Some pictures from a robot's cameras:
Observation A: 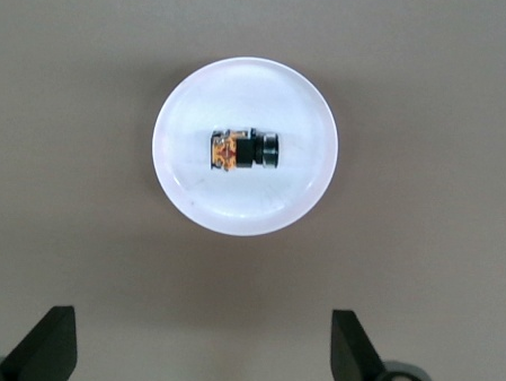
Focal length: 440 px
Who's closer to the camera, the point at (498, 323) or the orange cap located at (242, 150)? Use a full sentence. The point at (498, 323) and the orange cap located at (242, 150) differ in depth, and the closer of them is the orange cap located at (242, 150).
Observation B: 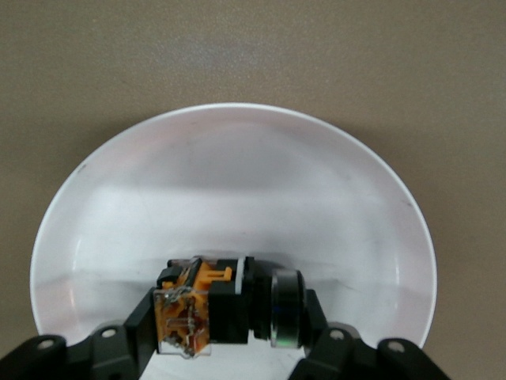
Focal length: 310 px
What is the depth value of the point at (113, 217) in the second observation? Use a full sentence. The distance between the lens and the point at (113, 217) in the second observation is 14.6 centimetres.
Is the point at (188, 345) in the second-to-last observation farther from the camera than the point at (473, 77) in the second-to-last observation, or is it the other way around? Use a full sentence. Of the point at (188, 345) in the second-to-last observation and the point at (473, 77) in the second-to-last observation, the more remote from the camera is the point at (188, 345) in the second-to-last observation.
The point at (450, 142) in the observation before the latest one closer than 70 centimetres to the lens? Yes.
